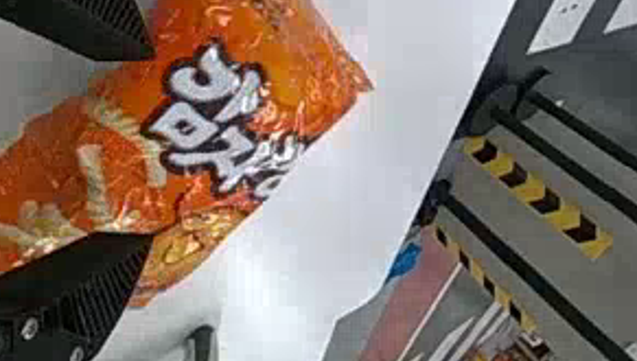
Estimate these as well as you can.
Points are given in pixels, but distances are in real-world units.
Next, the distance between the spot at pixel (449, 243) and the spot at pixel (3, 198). 278.6cm.
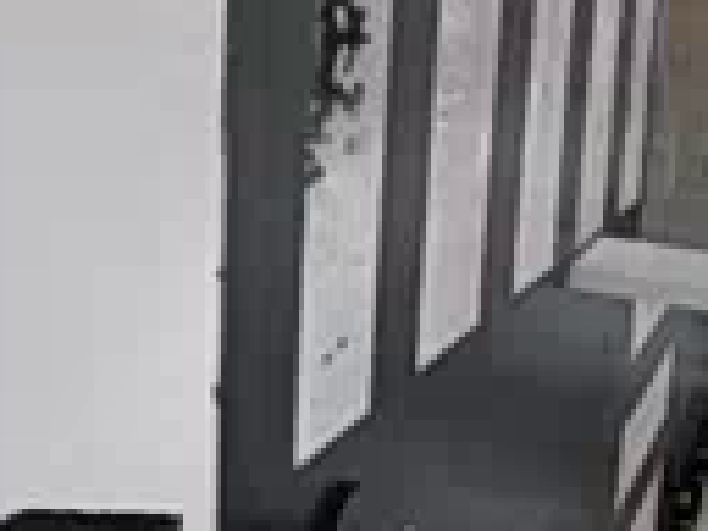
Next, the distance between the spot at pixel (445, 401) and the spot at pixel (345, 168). 114.6cm.
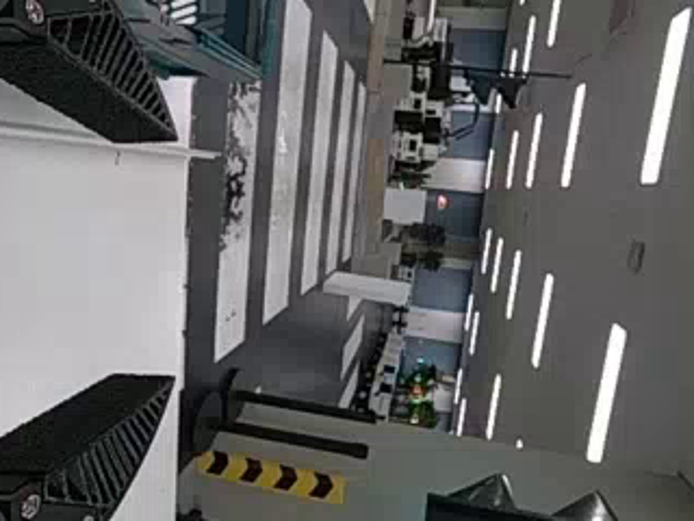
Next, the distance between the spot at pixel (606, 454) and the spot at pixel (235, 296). 322.0cm.
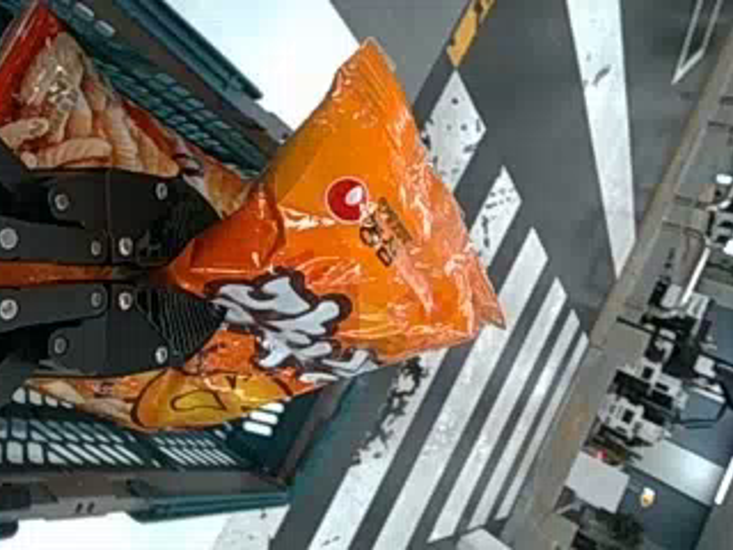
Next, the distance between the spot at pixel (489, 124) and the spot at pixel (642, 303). 509.3cm.
